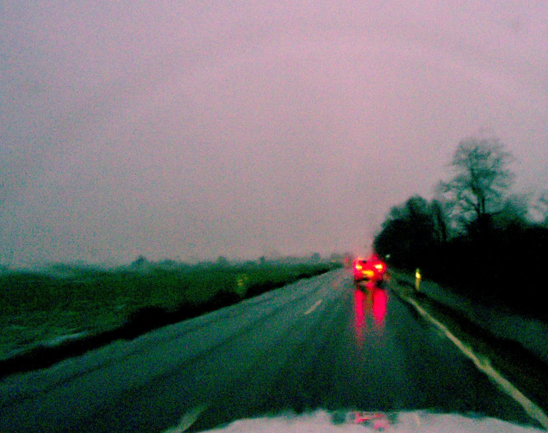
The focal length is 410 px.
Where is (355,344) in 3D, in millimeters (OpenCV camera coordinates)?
(1445, 2178, 6832)

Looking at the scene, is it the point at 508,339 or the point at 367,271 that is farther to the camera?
the point at 367,271

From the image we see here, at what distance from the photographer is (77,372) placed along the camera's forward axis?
7.18 meters

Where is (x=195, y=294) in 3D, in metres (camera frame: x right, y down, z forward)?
(-6.08, 6.48, 35.82)

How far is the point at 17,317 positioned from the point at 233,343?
2158cm

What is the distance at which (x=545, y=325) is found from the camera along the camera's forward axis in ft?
29.2

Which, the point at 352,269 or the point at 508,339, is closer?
the point at 508,339

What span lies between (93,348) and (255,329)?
332cm

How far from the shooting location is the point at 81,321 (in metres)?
21.5

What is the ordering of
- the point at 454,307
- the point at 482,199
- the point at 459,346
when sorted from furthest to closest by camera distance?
the point at 482,199 → the point at 454,307 → the point at 459,346

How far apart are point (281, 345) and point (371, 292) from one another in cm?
1583

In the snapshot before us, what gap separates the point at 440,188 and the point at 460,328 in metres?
31.3

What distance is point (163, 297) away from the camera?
1379 inches

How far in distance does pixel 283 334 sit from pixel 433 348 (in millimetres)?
3429

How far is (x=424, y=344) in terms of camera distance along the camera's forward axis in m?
6.56

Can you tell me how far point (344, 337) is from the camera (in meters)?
7.44

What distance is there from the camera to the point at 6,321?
23.8 m

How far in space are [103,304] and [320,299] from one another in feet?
68.1

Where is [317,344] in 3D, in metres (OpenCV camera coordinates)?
(0.82, 2.27, 7.24)

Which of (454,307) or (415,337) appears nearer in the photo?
(415,337)

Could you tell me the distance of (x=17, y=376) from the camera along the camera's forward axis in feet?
24.4

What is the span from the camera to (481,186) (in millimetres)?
34794

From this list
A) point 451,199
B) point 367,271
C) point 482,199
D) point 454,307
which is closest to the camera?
point 454,307
